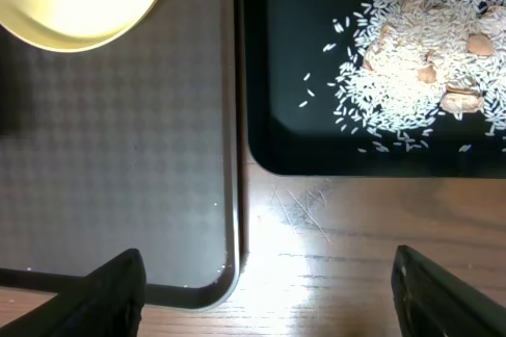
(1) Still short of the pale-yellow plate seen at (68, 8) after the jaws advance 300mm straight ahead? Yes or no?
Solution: No.
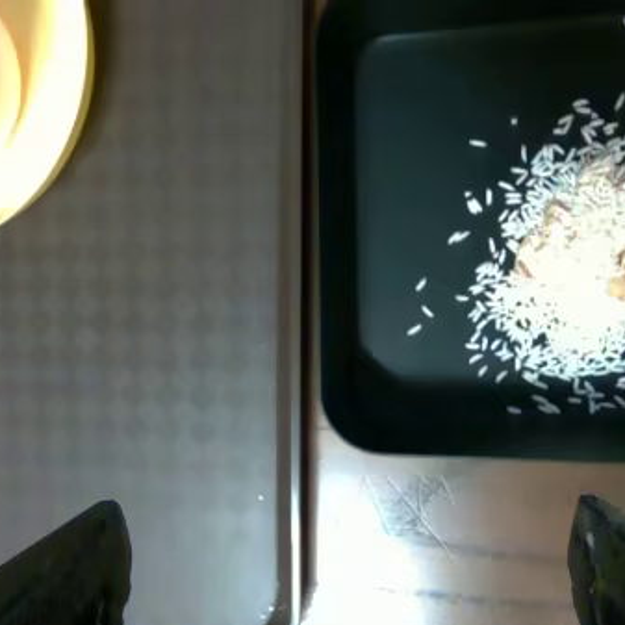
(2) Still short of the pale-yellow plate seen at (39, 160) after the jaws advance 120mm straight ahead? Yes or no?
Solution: Yes.
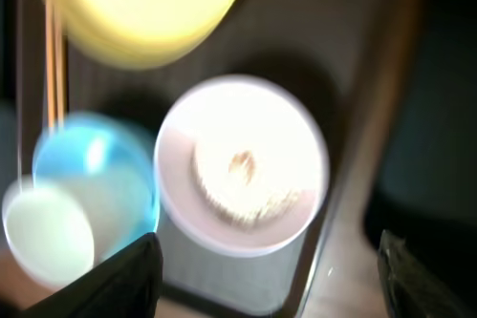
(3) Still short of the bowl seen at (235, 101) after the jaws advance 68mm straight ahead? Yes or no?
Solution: Yes.
